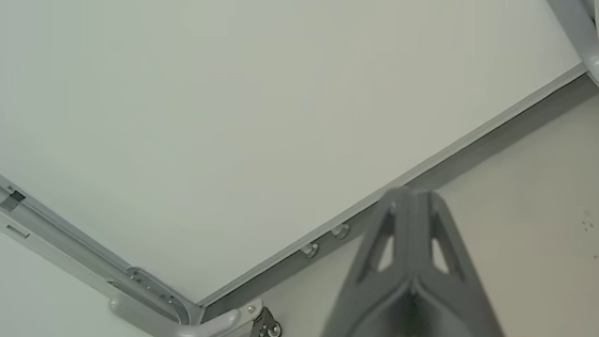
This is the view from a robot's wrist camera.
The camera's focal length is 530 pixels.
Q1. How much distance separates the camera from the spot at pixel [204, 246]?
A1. 44.9 inches or so.

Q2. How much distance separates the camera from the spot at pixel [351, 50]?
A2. 33.5 inches or so.

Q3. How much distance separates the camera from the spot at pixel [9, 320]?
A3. 36.4 inches or so.

